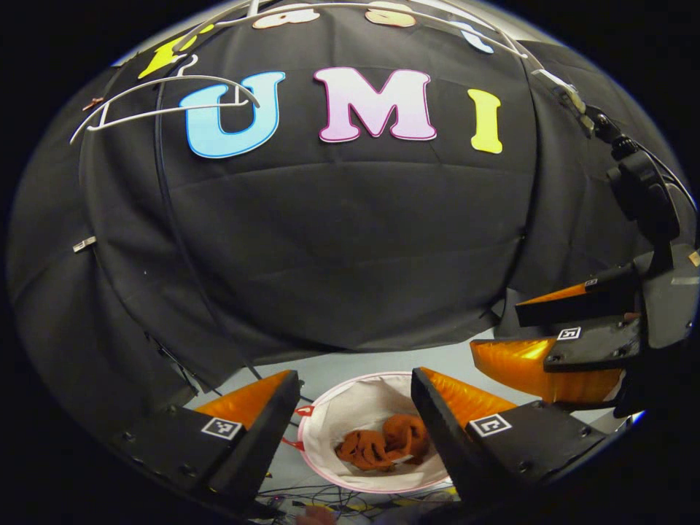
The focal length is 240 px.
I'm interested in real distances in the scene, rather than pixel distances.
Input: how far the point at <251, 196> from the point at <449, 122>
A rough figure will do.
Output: Estimated: 622 mm.
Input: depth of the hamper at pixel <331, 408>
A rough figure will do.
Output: I'd estimate 433 mm.
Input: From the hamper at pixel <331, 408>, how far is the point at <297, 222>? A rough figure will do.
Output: It comes to 545 mm.
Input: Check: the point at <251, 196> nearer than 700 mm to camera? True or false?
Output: true
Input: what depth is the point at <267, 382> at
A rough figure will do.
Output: The point at <267, 382> sits about 124 mm away.
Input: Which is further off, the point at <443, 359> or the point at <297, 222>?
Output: The farther one is the point at <443, 359>.
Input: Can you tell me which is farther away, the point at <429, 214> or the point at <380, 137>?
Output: Probably the point at <429, 214>.
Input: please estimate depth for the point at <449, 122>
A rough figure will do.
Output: Close to 530 mm.
